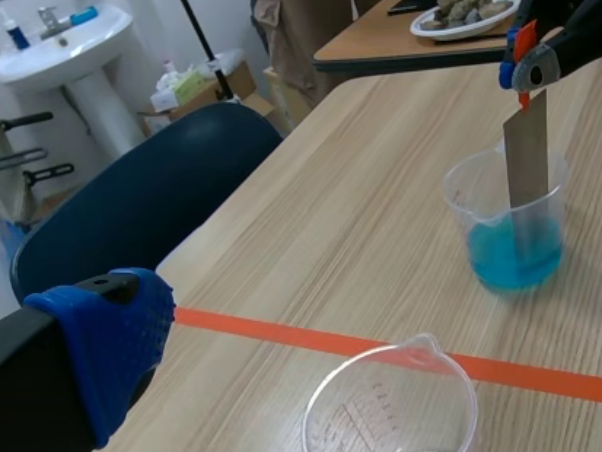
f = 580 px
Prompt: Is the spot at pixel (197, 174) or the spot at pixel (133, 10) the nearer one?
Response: The spot at pixel (197, 174).

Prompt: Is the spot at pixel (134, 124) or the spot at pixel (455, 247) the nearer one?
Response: The spot at pixel (455, 247).

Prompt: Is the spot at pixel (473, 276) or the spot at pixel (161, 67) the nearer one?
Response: The spot at pixel (473, 276).

